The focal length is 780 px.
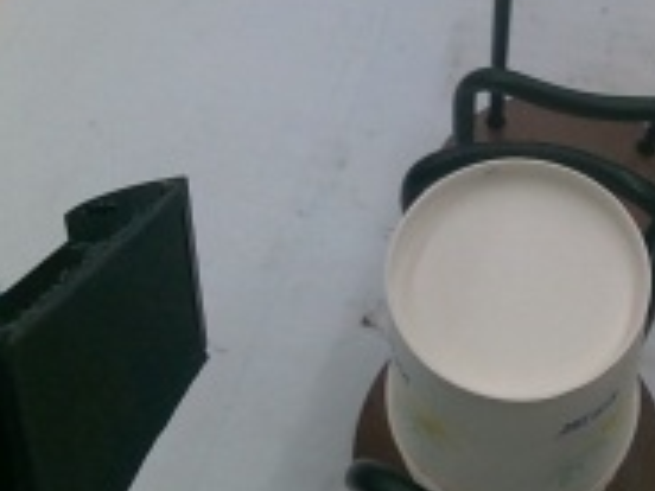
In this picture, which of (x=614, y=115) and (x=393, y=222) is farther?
(x=393, y=222)

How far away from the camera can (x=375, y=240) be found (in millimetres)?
320

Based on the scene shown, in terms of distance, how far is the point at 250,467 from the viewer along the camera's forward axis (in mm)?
287

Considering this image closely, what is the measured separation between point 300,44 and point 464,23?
0.262ft

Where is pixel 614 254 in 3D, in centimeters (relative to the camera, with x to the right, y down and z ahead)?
(6.0, 0.2, 15.5)

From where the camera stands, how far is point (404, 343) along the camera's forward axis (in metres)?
0.155

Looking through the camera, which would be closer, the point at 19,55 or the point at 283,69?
the point at 283,69

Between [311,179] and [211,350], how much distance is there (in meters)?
0.083

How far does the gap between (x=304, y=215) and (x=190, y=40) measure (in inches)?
4.66

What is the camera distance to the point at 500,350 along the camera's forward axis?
5.96 inches

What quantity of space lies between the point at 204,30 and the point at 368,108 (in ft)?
0.320

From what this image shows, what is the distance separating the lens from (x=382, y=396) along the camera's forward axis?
0.276 meters

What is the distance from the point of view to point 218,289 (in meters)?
0.322

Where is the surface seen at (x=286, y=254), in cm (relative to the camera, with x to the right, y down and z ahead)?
(-1.5, 0.3, 32.4)

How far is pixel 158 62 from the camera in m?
0.384

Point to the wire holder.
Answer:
[603,101]

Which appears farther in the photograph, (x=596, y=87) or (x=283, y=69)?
(x=283, y=69)

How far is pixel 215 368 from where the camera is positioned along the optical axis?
1.006 feet
